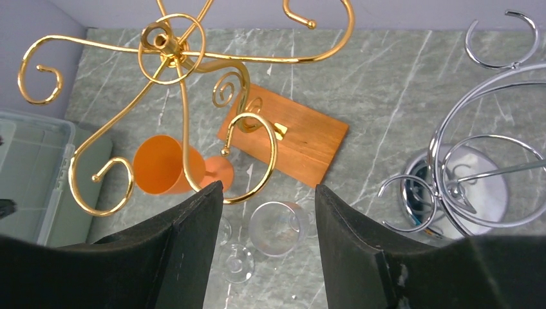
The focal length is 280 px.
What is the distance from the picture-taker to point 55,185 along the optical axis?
1.606 feet

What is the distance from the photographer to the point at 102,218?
592 millimetres

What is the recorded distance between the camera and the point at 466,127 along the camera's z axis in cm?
43.3

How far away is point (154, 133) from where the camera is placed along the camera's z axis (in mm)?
590

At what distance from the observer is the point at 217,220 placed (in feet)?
0.445

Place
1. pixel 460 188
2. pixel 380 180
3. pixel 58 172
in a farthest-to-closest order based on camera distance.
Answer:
pixel 58 172
pixel 380 180
pixel 460 188

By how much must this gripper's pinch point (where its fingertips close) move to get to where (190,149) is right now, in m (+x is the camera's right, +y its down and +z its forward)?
(-0.121, -0.024, 0.257)

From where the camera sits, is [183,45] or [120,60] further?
[120,60]

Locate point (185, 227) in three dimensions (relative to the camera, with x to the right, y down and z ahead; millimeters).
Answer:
(-30, 24, 90)

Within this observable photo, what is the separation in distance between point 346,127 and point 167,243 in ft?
1.381

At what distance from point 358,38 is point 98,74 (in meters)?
0.599

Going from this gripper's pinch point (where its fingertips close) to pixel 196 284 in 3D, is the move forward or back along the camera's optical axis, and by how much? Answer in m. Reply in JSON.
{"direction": "back", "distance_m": 0.048}

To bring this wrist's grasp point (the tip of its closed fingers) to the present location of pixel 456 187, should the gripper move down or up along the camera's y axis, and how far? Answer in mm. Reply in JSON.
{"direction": "down", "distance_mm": 29}

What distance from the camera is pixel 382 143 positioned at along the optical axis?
0.463m

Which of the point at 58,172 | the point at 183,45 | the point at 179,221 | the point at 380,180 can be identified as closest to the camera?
the point at 179,221

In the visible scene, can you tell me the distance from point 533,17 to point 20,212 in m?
0.859

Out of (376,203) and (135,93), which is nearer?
(376,203)

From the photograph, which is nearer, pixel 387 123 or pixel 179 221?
pixel 179 221

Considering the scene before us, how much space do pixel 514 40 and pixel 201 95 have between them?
550mm

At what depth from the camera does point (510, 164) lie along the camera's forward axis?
409mm

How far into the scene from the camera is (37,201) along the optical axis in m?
0.473

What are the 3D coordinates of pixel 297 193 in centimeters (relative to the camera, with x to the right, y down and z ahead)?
(3.3, 7.0, 48.8)

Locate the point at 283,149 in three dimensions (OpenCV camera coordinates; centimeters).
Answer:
(1.0, -0.6, 48.8)

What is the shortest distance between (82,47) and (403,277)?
90.5 centimetres

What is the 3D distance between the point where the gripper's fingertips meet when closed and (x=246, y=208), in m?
0.372

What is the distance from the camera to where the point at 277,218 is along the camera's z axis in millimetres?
472

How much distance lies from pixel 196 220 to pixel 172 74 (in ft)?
1.878
